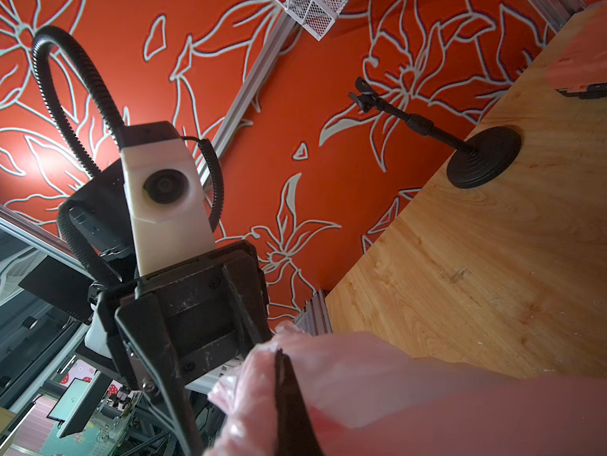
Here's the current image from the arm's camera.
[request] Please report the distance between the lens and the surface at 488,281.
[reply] 38.6 centimeters.
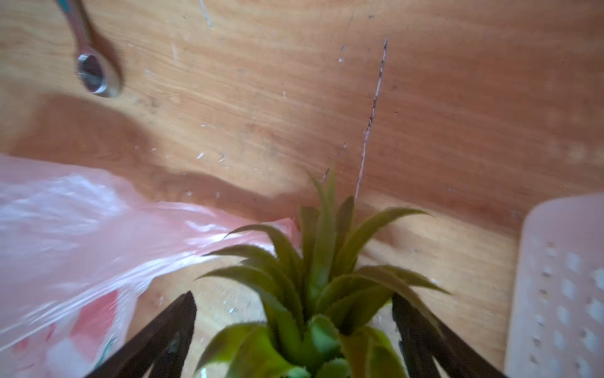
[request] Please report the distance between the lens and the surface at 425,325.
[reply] 7.9 centimeters.
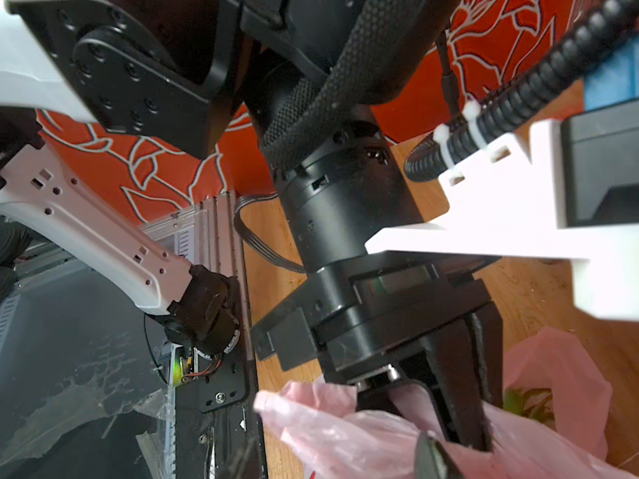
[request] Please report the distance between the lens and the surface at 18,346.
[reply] 66.6 centimeters.
